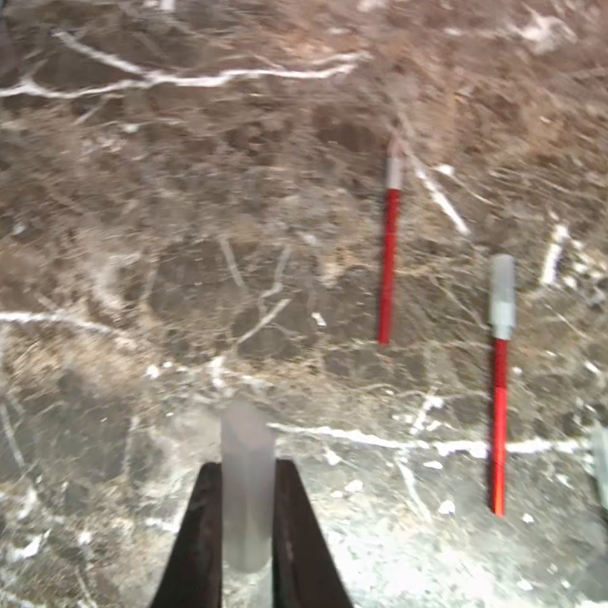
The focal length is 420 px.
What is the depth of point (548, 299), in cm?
25.9
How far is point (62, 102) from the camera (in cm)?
31.4
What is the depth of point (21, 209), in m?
0.30
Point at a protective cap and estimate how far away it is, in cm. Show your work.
Location: (247, 452)
Edges: (222, 488), (274, 487)
Apparent size = √((274 - 222)² + (488 - 487)²) = 52 px
Real size ≈ 1.0 cm
Depth = focal length × real size / apparent size = 420 × 1.0 / 52 = 8.1 cm
